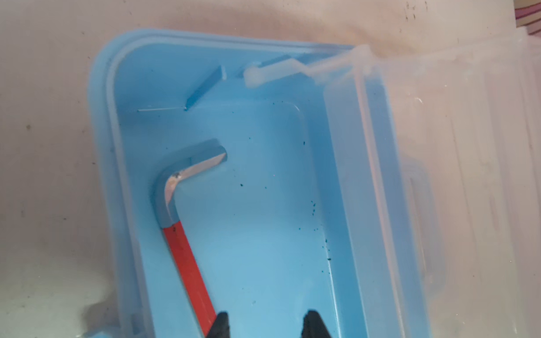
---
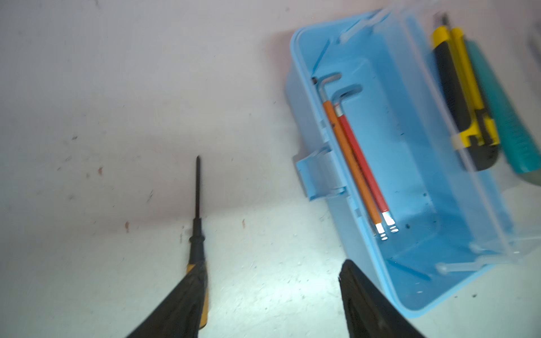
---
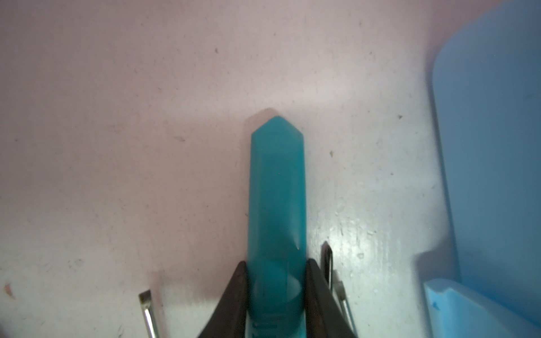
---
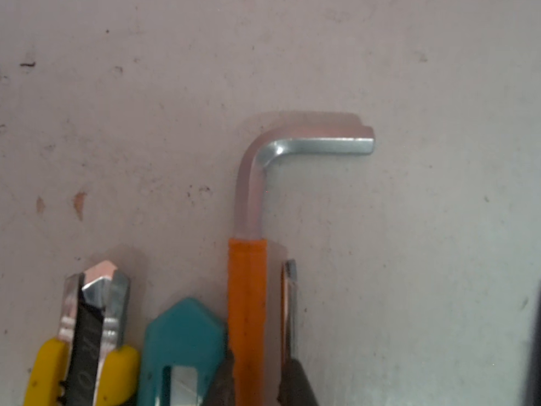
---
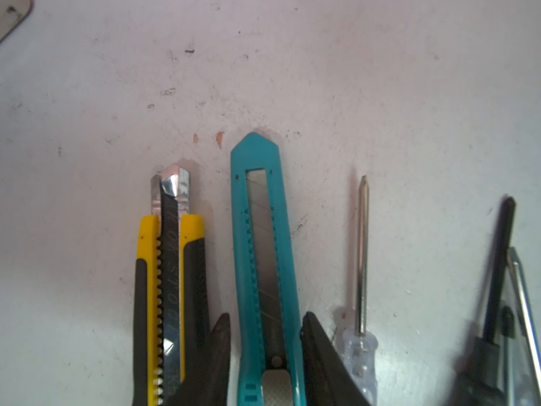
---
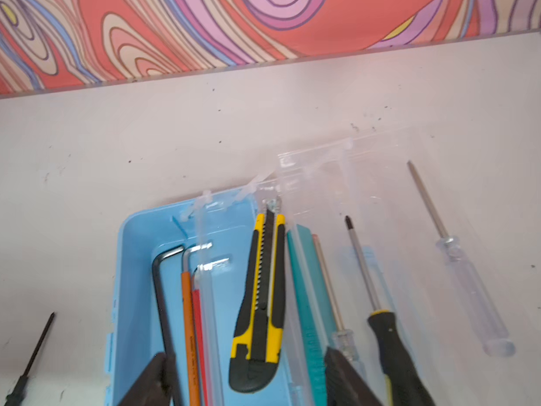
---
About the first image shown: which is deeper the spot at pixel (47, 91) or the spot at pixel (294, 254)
In terms of distance to the camera, between the spot at pixel (47, 91) and the spot at pixel (294, 254) the larger belongs to the spot at pixel (294, 254).
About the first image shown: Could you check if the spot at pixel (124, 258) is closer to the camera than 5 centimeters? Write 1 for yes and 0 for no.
0
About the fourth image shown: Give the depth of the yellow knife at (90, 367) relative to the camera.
Relative to the camera, the yellow knife at (90, 367) sits at a depth of 10.8 centimeters.
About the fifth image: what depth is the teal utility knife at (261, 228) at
The z-distance from the camera to the teal utility knife at (261, 228) is 11.6 centimeters.
